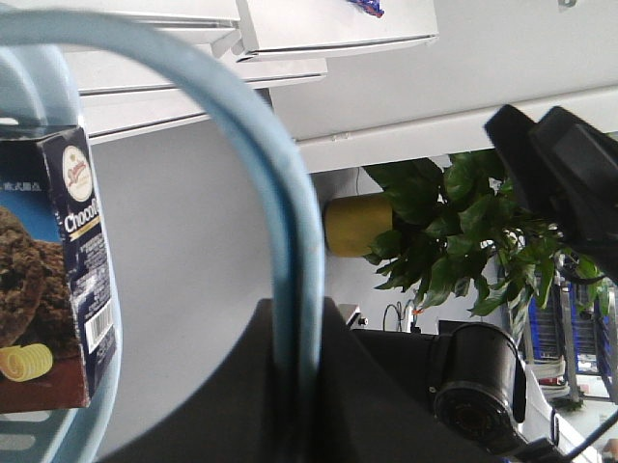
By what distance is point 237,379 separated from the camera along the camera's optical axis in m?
0.077

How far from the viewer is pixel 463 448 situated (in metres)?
0.061

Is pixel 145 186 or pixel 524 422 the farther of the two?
pixel 145 186

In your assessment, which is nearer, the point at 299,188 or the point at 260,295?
the point at 299,188

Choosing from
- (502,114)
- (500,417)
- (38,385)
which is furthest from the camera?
(500,417)

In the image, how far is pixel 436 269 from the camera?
1.779 metres

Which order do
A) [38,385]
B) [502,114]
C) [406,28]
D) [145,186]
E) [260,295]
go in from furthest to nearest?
[260,295]
[145,186]
[406,28]
[502,114]
[38,385]

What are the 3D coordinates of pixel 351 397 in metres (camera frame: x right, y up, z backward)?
(0.008, -0.028, -0.073)

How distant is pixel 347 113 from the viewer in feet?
5.197

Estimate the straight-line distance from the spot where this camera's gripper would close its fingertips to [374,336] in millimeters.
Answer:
387

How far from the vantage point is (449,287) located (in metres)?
1.793

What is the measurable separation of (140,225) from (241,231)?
1.368 ft

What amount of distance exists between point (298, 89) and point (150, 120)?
25.24 inches

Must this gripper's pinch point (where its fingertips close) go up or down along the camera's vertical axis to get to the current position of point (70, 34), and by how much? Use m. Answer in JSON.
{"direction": "up", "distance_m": 0.064}

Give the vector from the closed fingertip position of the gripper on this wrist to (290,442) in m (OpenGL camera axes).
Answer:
(-0.002, -0.013, 0.030)

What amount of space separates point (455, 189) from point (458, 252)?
23.5 centimetres

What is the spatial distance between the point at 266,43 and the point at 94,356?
1.235ft

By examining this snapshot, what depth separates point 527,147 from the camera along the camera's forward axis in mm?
331

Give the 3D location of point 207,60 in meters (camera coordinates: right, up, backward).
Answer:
(-0.015, 0.025, -0.080)

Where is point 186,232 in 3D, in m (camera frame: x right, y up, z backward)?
(-0.311, -0.060, -1.349)

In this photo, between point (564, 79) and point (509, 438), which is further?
point (564, 79)

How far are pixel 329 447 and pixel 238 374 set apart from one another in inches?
0.84

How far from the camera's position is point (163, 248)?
50.00 inches

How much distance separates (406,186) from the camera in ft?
6.083

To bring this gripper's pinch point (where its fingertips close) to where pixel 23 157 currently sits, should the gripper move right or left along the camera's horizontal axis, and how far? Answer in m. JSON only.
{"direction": "left", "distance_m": 0.098}

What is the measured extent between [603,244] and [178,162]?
1182 mm

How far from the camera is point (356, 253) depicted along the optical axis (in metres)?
2.081
